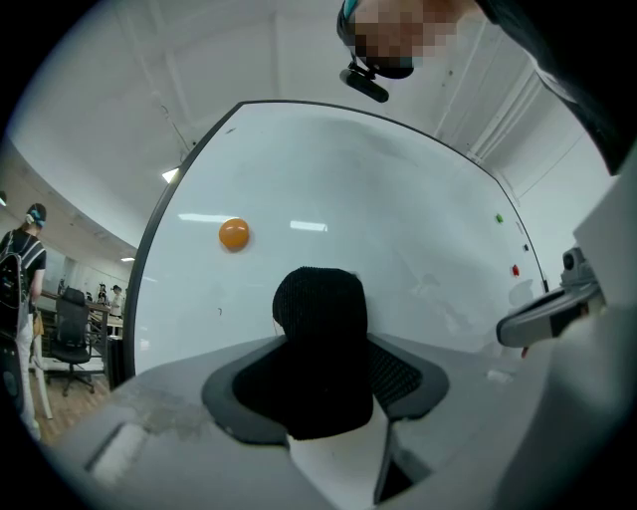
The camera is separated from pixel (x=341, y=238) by 6.2 inches.
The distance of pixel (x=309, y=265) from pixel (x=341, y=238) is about 1.8 inches.
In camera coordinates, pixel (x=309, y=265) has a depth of 5.6 inches.
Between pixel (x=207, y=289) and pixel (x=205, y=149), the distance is 9.9 inches.
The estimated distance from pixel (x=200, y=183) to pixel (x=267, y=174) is 3.8 inches.
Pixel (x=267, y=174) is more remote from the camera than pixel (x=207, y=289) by 2.4 inches.
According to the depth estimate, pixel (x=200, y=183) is 6.5 inches from the camera.
